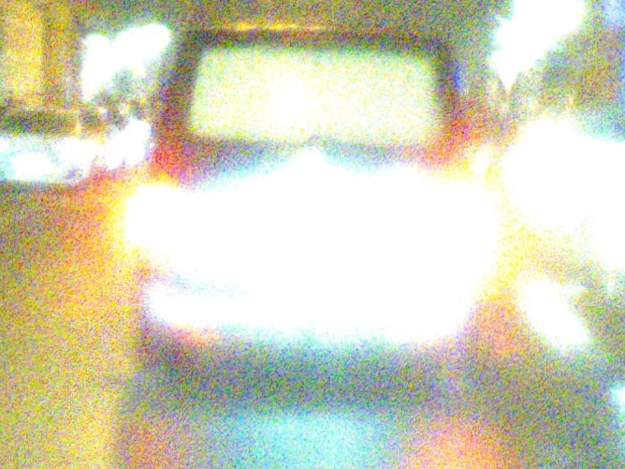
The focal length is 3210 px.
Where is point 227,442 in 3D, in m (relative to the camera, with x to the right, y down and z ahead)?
(-0.38, 0.93, 14.48)

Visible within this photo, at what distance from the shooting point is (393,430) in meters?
16.3

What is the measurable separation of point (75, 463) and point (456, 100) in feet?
12.7

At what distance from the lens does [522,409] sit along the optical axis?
53.0ft

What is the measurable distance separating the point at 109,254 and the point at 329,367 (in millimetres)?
1258

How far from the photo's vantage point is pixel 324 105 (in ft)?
54.0

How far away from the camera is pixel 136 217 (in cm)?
1638

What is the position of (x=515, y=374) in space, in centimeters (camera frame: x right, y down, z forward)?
(104, 71, 1647)

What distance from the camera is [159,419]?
15359 mm

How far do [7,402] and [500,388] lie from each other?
2516mm

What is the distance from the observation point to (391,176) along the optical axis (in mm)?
16411

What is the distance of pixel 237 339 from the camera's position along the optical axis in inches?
640

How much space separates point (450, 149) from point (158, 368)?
1855 millimetres

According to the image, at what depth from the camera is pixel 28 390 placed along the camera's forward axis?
667 inches

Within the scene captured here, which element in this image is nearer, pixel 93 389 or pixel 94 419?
pixel 94 419

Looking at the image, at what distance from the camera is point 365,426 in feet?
53.5

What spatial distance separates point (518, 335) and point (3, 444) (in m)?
3.12

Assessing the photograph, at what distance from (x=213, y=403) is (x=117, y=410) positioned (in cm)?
94

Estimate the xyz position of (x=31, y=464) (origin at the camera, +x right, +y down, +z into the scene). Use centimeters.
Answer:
(-118, 96, 1357)
